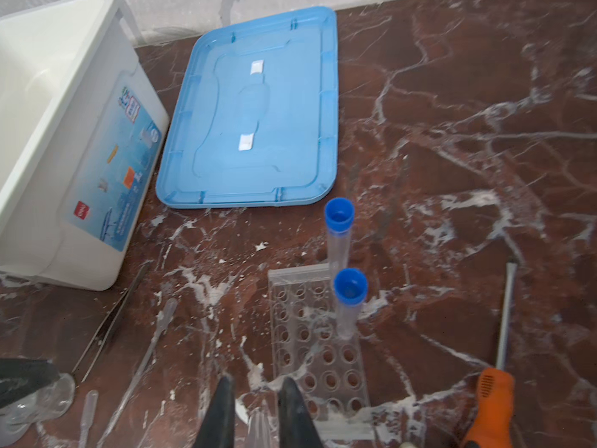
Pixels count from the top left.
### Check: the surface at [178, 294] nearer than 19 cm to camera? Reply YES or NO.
NO

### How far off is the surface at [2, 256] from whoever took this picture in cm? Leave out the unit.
20.2

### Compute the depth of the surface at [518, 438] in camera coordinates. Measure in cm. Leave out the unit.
25.0

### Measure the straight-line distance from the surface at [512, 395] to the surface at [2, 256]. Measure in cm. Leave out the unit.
41.7

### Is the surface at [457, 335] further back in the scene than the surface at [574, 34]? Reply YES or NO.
NO

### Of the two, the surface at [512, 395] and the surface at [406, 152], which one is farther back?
surface at [406, 152]

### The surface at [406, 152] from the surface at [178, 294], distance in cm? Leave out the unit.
31.4

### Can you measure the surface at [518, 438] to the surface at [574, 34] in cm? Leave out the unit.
42.0

